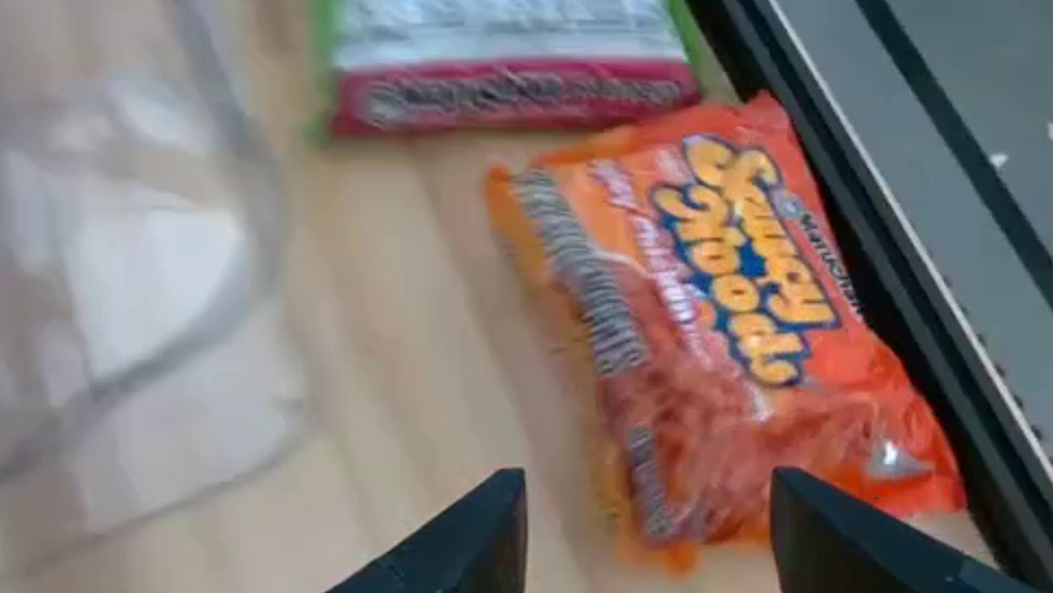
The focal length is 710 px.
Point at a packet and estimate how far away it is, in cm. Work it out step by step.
Location: (452, 51)
Opposite edges: (317, 55), (685, 55)
Apparent size = 685 - 317 = 368 px
Actual size ≈ 12.5 cm
Distance = focal length * actual size / apparent size = 710 * 12.5 / 368 = 24.1 cm
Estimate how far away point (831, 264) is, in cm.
22.5
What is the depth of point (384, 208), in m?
0.242
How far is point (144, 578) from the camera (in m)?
0.194
